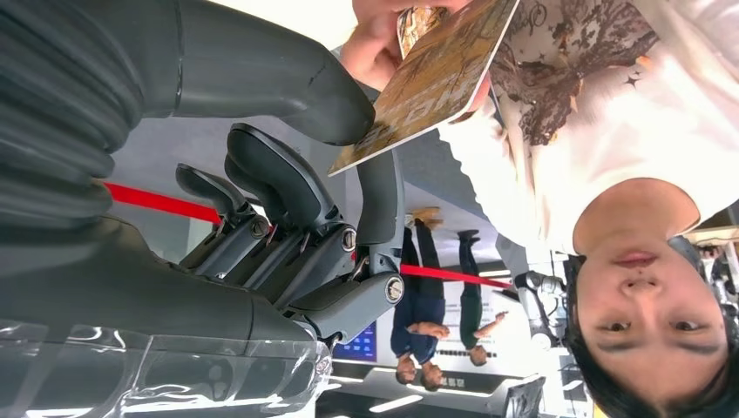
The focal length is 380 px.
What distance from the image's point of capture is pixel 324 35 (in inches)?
20.92

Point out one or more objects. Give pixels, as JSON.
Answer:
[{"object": "ID card", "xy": [430, 73]}]

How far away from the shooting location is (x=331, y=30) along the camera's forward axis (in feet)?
1.71
